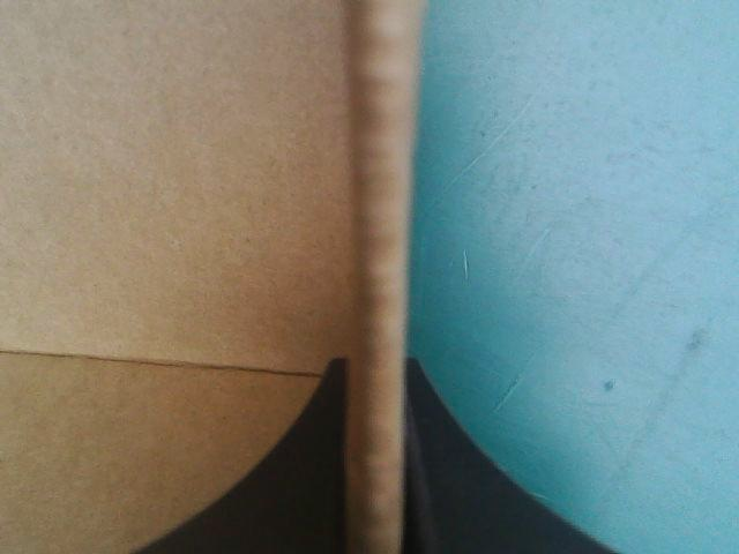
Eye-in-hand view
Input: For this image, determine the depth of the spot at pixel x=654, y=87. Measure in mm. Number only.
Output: 236
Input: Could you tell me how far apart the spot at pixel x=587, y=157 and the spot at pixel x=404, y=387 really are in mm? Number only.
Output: 172
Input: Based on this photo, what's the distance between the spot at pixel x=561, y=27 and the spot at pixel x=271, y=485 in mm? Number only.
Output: 229
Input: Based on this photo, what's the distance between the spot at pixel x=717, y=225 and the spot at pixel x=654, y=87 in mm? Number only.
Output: 62
